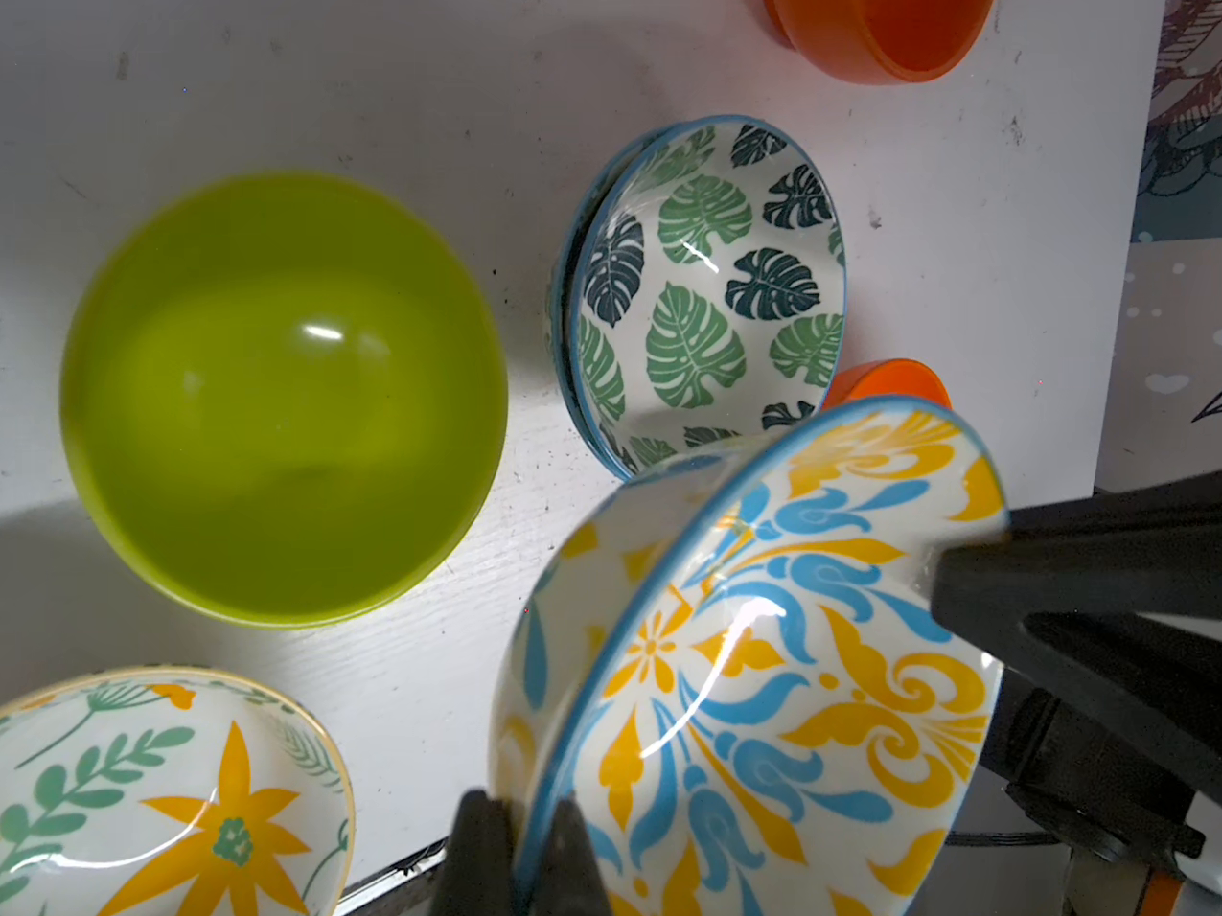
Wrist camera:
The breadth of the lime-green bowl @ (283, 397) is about 10.7 cm.
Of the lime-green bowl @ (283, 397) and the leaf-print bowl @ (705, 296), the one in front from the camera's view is the lime-green bowl.
